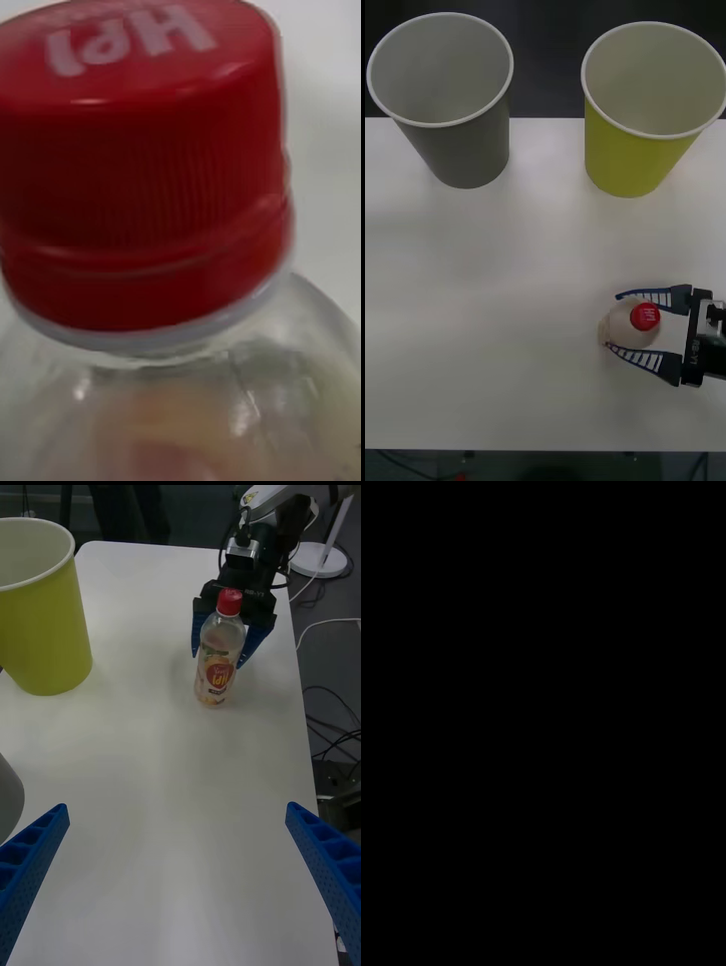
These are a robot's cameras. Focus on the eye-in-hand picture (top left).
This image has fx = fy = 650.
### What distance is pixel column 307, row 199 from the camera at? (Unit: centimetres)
~42.2 centimetres

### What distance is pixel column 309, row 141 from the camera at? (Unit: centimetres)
~48.5 centimetres

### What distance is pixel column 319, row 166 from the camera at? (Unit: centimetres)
~45.4 centimetres

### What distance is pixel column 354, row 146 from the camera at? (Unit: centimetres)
~47.3 centimetres

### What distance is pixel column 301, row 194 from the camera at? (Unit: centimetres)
~42.6 centimetres

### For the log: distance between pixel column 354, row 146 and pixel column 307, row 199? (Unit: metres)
~0.080 metres

